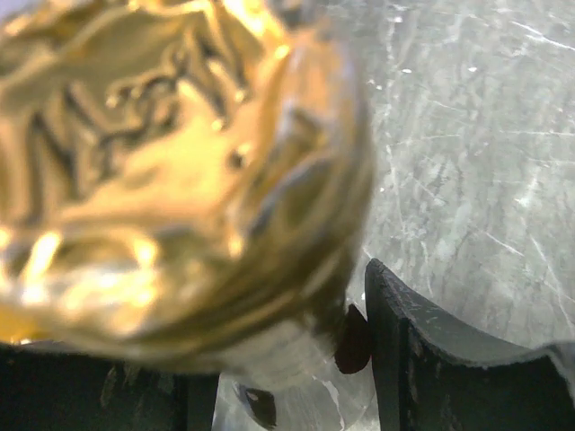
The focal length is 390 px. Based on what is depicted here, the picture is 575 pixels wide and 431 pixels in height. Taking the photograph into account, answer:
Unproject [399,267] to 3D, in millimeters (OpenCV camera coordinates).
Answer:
(94, 43, 317)

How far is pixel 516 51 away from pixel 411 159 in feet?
0.408

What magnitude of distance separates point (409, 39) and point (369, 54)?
4.6 cm

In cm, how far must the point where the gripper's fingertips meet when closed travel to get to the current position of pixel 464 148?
23.1

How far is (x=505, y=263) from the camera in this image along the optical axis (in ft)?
0.868

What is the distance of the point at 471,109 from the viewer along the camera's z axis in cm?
32.2

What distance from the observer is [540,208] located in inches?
10.29

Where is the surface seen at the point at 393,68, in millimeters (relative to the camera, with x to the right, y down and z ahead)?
(110, -152, 393)

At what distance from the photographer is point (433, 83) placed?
35.6cm

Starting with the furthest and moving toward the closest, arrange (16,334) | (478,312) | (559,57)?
1. (16,334)
2. (559,57)
3. (478,312)

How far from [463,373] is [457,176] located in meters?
0.295

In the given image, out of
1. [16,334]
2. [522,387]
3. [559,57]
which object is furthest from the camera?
[16,334]

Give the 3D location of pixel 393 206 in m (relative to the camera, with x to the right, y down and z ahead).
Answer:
(0.095, -0.008, 0.339)

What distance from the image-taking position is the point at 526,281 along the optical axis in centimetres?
25.2

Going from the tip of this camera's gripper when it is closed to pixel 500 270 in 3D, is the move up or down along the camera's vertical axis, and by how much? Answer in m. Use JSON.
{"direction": "down", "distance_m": 0.021}

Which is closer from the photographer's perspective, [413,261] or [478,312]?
[478,312]

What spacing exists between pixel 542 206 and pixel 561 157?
0.039 metres

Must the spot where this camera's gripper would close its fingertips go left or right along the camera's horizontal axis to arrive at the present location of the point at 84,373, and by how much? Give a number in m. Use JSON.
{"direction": "left", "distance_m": 0.031}

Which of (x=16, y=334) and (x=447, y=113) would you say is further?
(x=16, y=334)

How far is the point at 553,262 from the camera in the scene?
24.5 cm

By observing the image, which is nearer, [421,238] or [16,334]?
[421,238]

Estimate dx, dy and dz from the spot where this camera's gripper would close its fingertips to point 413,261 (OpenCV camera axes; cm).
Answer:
(9.8, 1.9, 16.1)

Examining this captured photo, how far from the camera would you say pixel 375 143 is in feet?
1.236

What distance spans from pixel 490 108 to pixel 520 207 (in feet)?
0.306

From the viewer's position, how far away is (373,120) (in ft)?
1.274

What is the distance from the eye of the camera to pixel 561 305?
23.5 cm

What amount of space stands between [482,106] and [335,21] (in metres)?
0.247
